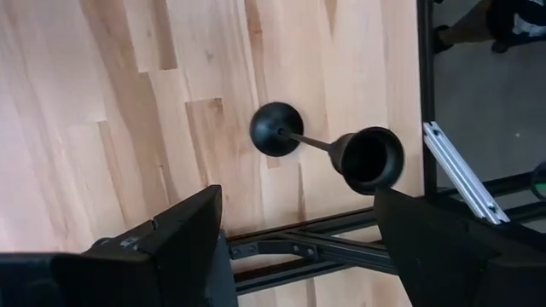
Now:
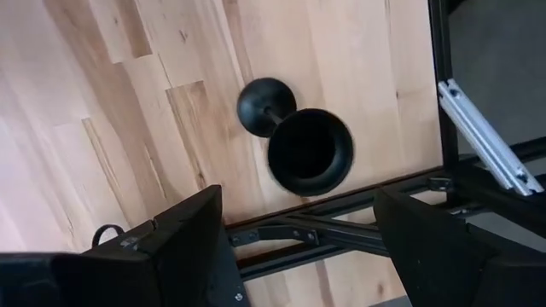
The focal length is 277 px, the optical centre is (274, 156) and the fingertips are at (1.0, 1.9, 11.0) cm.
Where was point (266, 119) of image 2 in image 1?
[278, 140]
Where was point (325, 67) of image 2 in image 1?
[331, 99]
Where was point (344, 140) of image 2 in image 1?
[398, 153]
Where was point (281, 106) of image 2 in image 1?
[292, 129]
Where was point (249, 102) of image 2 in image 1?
[263, 123]
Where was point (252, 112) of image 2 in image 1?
[265, 131]
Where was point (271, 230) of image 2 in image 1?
[271, 244]
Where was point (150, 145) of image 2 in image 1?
[162, 153]
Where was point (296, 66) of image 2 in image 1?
[307, 95]
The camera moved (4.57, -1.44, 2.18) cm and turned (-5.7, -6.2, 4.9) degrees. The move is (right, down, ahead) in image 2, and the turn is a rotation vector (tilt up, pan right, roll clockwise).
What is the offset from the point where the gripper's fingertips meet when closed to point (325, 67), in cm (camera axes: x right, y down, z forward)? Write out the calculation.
In image 1: (331, 99)
Lens distortion: small
With the camera's turn undone = (331, 99) rotated by (5.7, 6.2, -4.9) degrees = (358, 61)
Parallax in x = 358 - 325 = 33 px
Pixels from centre = 358 - 274 = 84 px
Depth = (focal length * move right - pixels from centre * move ahead) / parallax = (277 * 4.57 - 84 * 2.18) / 33 = (1265.89 - 183.12) / 33 = 1082.77 / 33 = 32.8 cm
Right of the camera = (x - centre x) * depth / focal length = (325 - 274) * 32.8 / 277 = 6.0 cm
Down from the camera = (y - centre y) * depth / focal length = (67 - 156) * 32.8 / 277 = -10.5 cm
From the fingertips = (right, down, depth) - fingertips = (6.0, -10.5, 32.8) - (1.0, 1.9, 11.0) = (5.0, -12.4, 21.8) cm
Between the fingers? no
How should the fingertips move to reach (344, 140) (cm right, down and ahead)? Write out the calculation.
In image 1: (398, 153)
Lens distortion: small
With the camera's turn undone = (398, 153) rotated by (5.7, 6.2, -4.9) degrees = (435, 112)
Parallax in x = 435 - 344 = 91 px
Pixels from centre = 435 - 274 = 161 px
Depth = (focal length * move right - pixels from centre * move ahead) / parallax = (277 * 4.57 - 161 * 2.18) / 91 = (1265.89 - 350.98) / 91 = 914.91 / 91 = 10.1 cm
Right of the camera = (x - centre x) * depth / focal length = (344 - 274) * 10.1 / 277 = 2.6 cm
Down from the camera = (y - centre y) * depth / focal length = (140 - 156) * 10.1 / 277 = -0.6 cm
From the fingertips = (right, down, depth) - fingertips = (2.6, -0.6, 10.1) - (1.0, 1.9, 11.0) = (1.6, -2.5, -0.9) cm
Between the fingers? no
